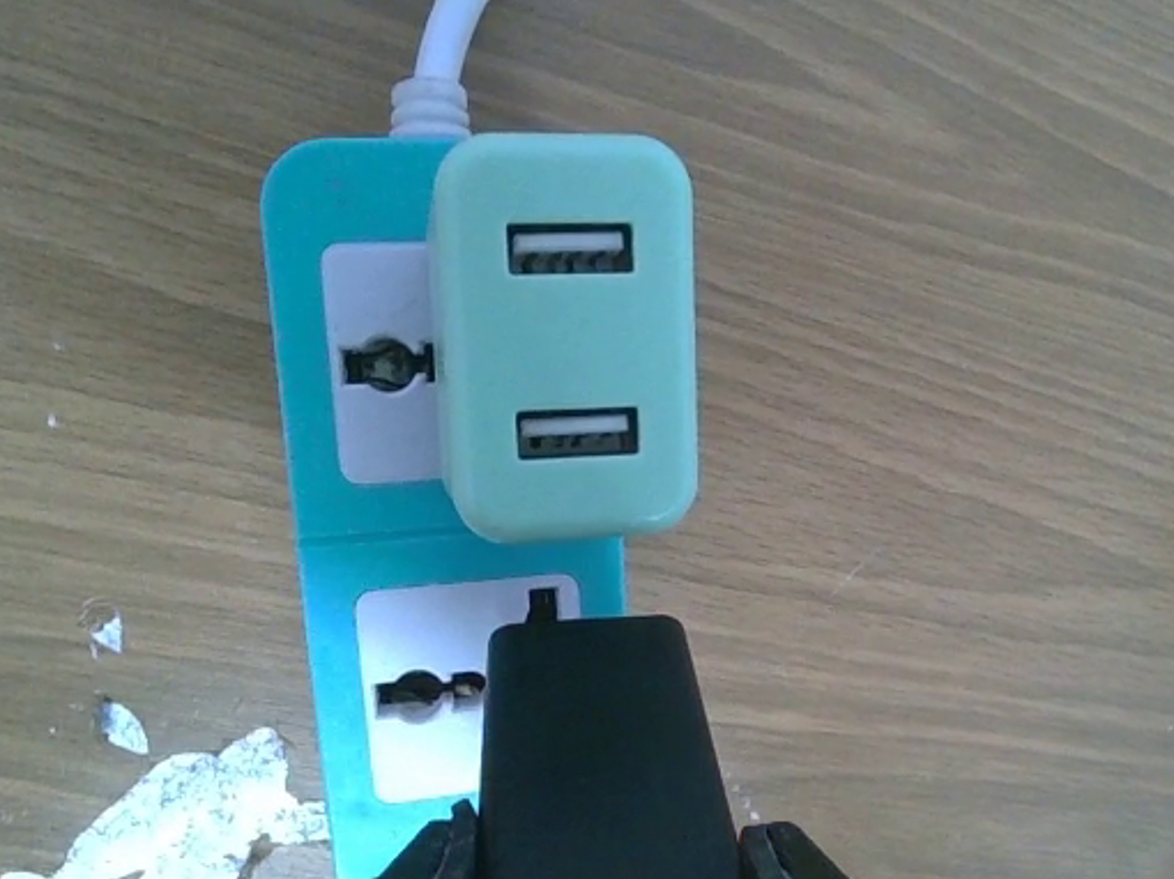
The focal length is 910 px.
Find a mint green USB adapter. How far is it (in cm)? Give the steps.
Location: (560, 233)
Edge pixels: (560, 135), (567, 538)
Size in pixels = sqrt((567 - 560)**2 + (538 - 135)**2) = 403 px
Physical size ~ 3.9 cm
Depth = focal length * physical size / size in pixels = 910 * 3.9 / 403 = 8.8 cm
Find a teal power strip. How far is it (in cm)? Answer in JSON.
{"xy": [337, 194], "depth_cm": 12.3}
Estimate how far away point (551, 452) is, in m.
0.093
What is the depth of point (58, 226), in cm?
14.4
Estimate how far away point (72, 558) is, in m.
0.153
